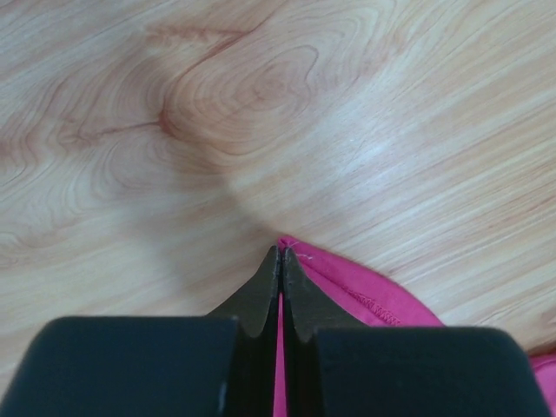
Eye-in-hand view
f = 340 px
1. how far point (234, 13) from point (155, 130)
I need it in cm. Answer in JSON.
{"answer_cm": 5.0}
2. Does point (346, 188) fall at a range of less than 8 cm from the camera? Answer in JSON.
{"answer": false}
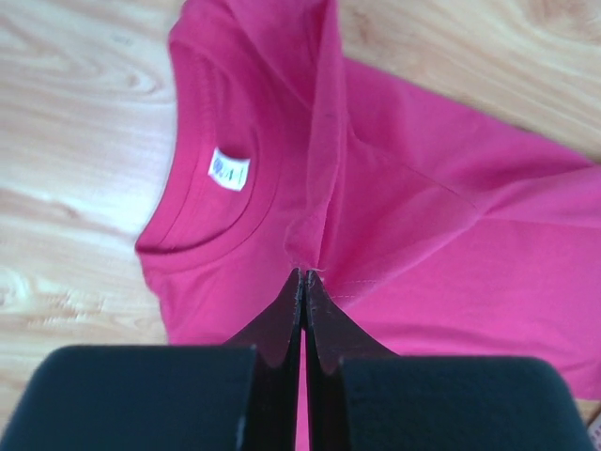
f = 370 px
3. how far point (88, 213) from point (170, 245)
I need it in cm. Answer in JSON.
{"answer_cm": 6.7}
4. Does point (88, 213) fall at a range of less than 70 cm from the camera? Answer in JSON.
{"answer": true}
